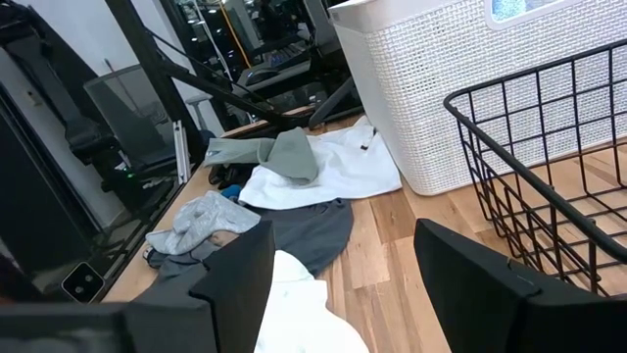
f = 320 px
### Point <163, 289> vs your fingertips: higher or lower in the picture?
lower

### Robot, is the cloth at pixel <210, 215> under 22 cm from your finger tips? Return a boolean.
false

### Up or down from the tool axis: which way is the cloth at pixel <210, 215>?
down

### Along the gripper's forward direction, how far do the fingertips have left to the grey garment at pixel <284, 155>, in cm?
about 39.0 cm

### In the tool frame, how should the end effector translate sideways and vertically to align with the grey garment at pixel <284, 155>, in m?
left: 0.068 m / down: 0.088 m

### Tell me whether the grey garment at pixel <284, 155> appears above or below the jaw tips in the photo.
above

